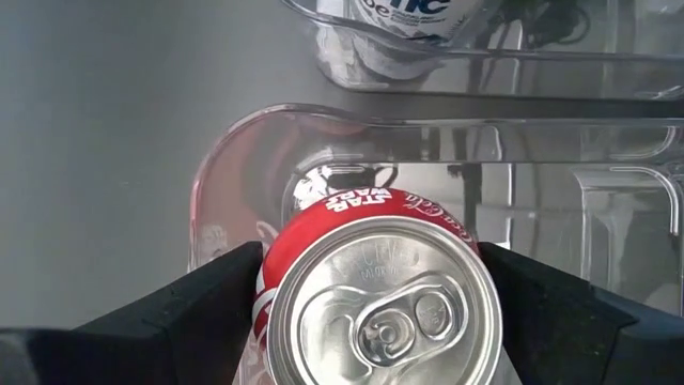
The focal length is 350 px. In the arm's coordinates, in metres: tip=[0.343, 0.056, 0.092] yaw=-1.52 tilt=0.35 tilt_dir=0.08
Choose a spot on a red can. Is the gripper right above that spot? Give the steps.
Red can: pixel (381, 289)
Spot straight below the gripper: (377, 256)
Error right in the image ≈ -0.001 m
Error up in the image ≈ -0.002 m
Image right, in the arm's axes = (cos(yaw), sin(yaw)) = (cos(-1.52), sin(-1.52)) = (0.051, -0.999)
Image up, in the arm's axes = (-sin(yaw), cos(yaw)) = (0.999, 0.051)
Move = error right · image right + error up · image up = -0.001 · (0.051, -0.999) + (-0.002) · (0.999, 0.051) = (-0.002, 0.001) m
New position = tip + move = (0.343, 0.056) + (-0.002, 0.001) = (0.341, 0.057) m
Distance to move = √((-0.002)² + 0.001²) = 0.002 m
Lined up (within 0.02 m)? 0.002 < 0.02, so yes
